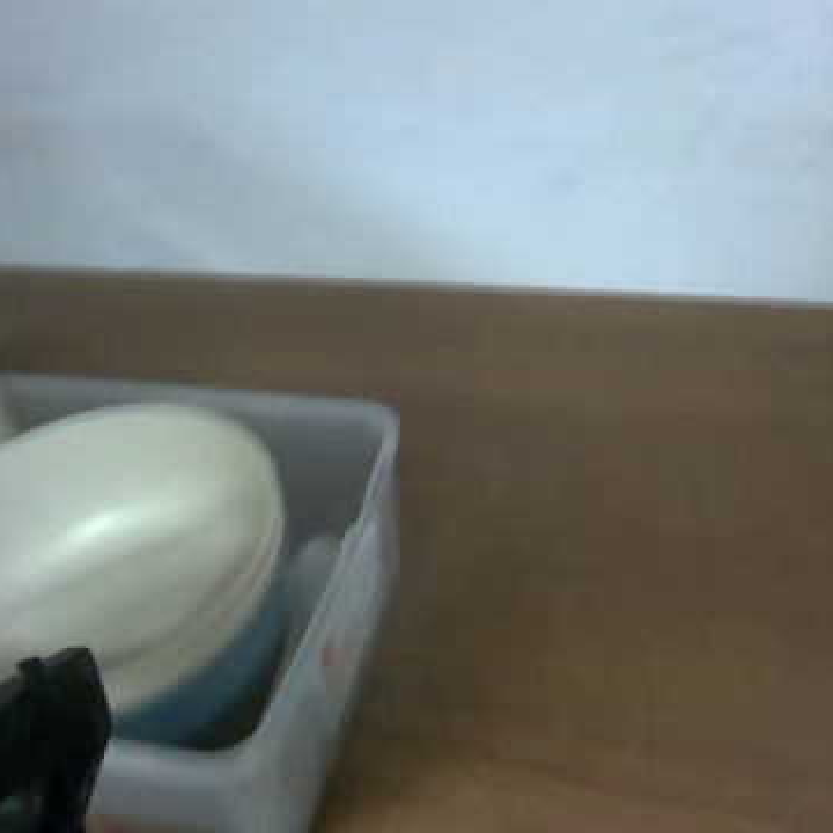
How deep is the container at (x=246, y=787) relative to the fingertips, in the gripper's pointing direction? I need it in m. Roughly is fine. 0.10 metres
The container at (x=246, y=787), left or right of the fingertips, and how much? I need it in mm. left by 75 millimetres
